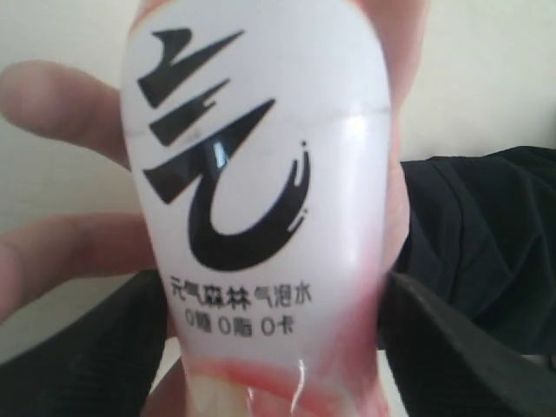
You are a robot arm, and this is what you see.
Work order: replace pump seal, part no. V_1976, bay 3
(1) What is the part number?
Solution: V_1976
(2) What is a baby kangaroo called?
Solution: A joey
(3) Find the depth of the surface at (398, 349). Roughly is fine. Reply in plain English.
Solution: The surface at (398, 349) sits about 11 centimetres away.
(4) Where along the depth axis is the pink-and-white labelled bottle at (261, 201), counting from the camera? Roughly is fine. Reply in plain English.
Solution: About 8 centimetres.
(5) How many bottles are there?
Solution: There is one bottle.
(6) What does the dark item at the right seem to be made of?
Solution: It seems to be made of fabric.
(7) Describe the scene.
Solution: A hand is holding a white and pinkish-red drink bottle with black Chinese lettering up close to the camera. Dark, blurry gripper fingers show at the lower left and right. Behind them are a pale surface and some dark fabric.
